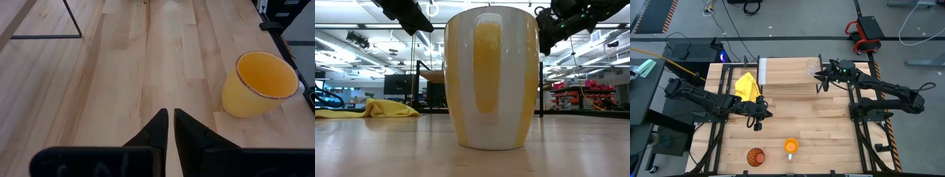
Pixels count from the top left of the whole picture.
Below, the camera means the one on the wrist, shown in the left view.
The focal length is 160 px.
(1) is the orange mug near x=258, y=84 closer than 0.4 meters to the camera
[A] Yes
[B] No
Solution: [A] Yes
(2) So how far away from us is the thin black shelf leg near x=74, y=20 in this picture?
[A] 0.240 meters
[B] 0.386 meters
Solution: [B] 0.386 meters
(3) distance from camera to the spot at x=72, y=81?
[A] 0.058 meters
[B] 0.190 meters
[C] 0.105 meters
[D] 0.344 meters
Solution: [D] 0.344 meters
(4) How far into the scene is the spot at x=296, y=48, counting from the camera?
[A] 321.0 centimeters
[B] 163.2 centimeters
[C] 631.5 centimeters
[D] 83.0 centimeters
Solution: [B] 163.2 centimeters
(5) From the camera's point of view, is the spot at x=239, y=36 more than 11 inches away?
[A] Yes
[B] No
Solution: [A] Yes
